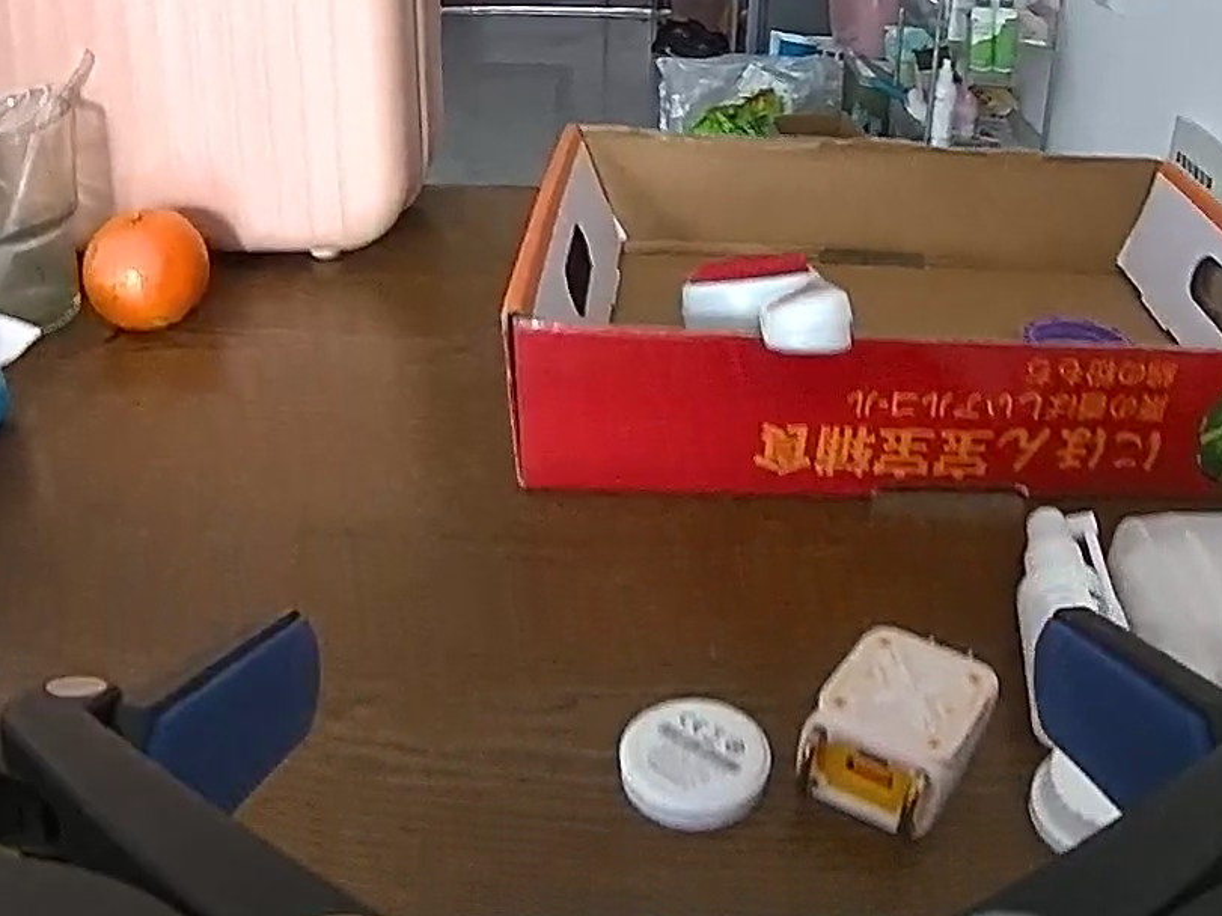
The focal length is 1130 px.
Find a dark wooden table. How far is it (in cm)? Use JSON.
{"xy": [326, 484], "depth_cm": 40.6}
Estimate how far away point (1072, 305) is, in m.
0.566
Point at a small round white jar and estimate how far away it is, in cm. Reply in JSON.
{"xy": [695, 763], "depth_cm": 28.5}
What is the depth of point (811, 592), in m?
0.362
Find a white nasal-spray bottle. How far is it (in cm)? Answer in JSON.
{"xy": [1060, 577], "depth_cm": 32.9}
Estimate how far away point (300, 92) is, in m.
0.524
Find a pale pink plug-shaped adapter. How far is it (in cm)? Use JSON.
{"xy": [898, 728], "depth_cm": 26.8}
